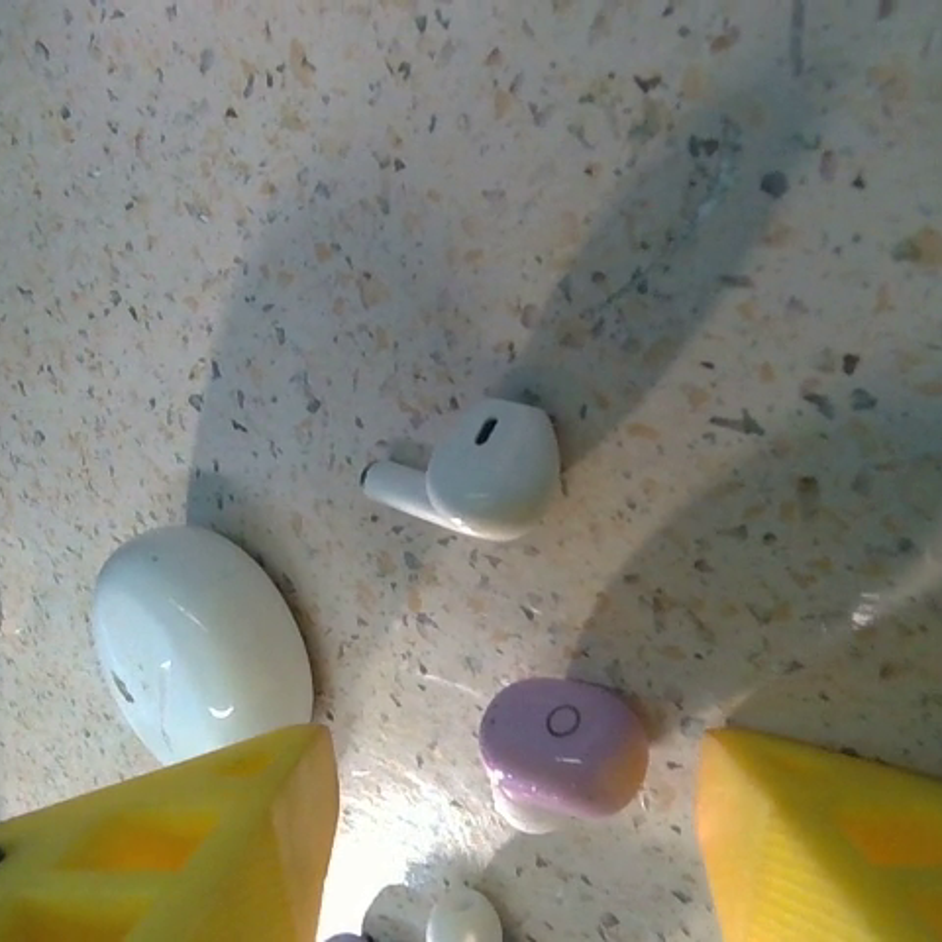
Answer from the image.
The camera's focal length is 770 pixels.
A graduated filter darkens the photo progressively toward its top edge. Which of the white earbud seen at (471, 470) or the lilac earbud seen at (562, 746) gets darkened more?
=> the white earbud
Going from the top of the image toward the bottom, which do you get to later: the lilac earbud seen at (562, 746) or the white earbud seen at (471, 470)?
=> the lilac earbud
